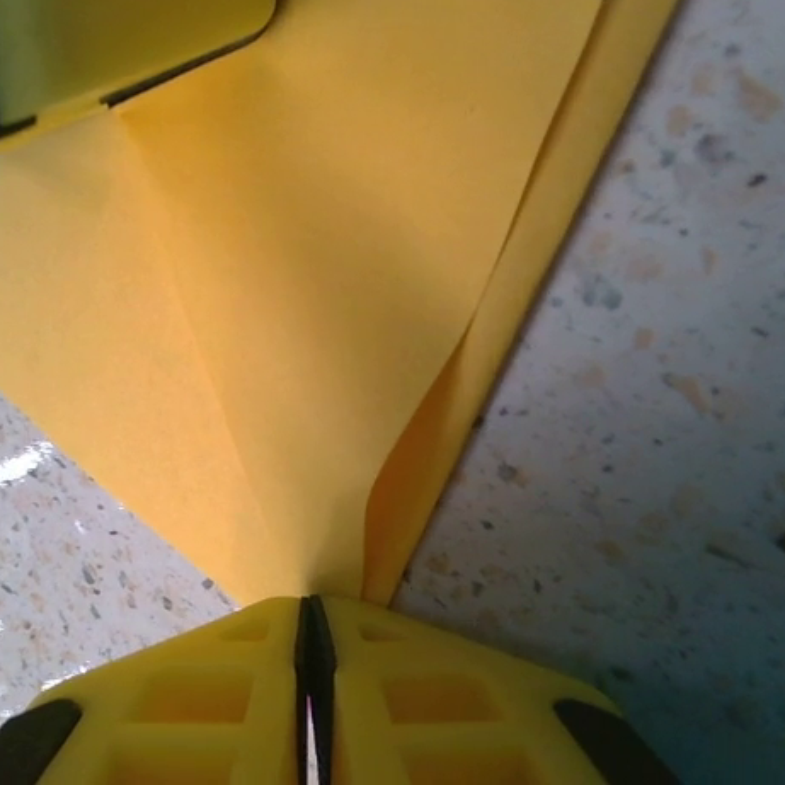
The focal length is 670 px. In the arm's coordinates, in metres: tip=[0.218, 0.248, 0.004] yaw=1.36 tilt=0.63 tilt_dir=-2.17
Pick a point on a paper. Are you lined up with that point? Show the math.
Paper: at (240, 278)
Going straight down, the gripper lands at: (320, 626)
Gap right in the image ≈ -0.010 m
Gap up in the image ≈ 0.049 m
Image right, in the arm's axes = (cos(yaw), sin(yaw)) = (cos(1.36), sin(1.36)) = (0.209, 0.978)
Image up, in the arm's axes = (-sin(yaw), cos(yaw)) = (-0.978, 0.209)
Move = gap right * image right + gap up * image up = -0.010 * (0.209, 0.978) + 0.049 * (-0.978, 0.209) = (-0.050, 0.000) m
Goal = tip + move = (0.218, 0.248) + (-0.050, 0.000) = (0.168, 0.248) m
Distance to move = sqrt((-0.050)^2 + 0.000^2) = 0.050 m
Lined up (within 0.02 m)? 0.050 >= 0.02, so no
